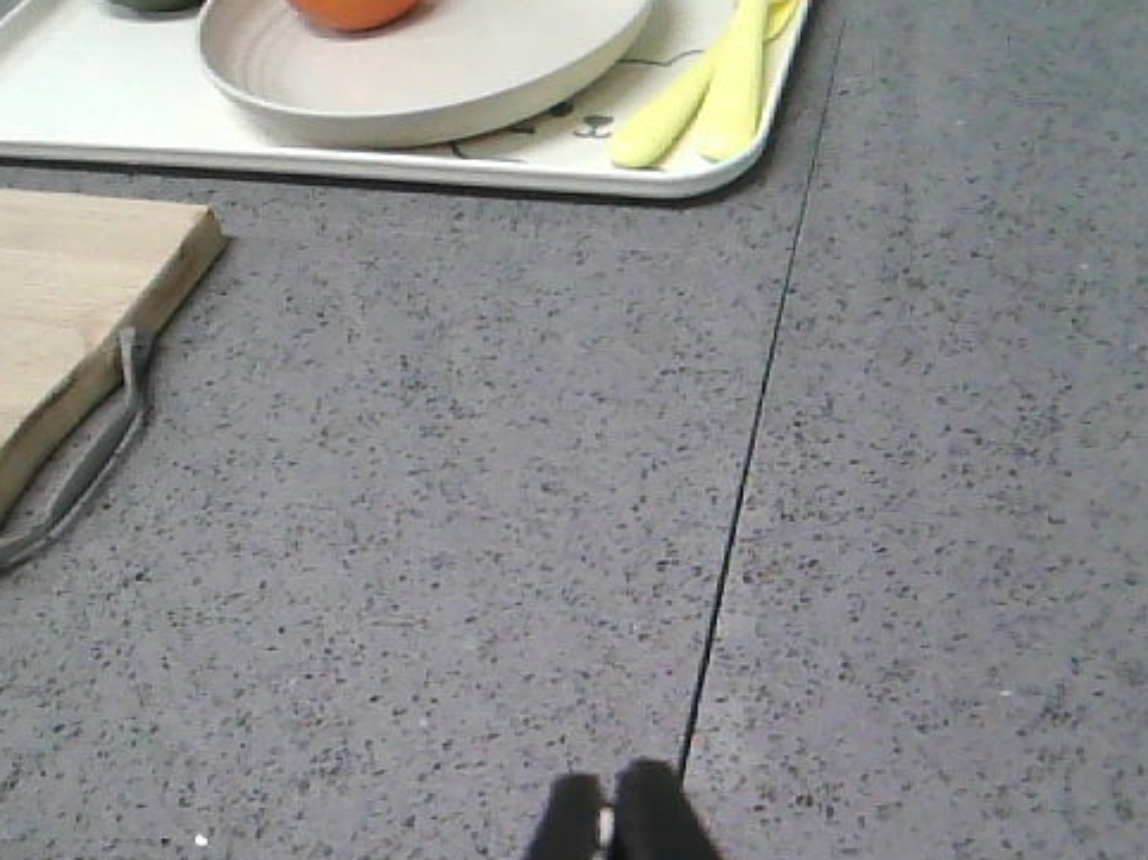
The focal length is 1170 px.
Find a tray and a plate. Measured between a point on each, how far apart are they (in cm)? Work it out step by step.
Tray: pixel (77, 77), depth ≈ 54.1 cm
Plate: pixel (475, 63), depth ≈ 51.0 cm
Difference in the image plane ≈ 18.5 cm
Depth difference = 54.1 - 51.0 = 3.1 cm
Total distance = sqrt(difference in the image plane^2 + depth difference^2) = sqrt(18.5^2 + 3.1^2) = 18.8 cm
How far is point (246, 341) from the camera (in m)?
0.41
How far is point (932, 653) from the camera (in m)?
0.29
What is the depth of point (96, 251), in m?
0.42
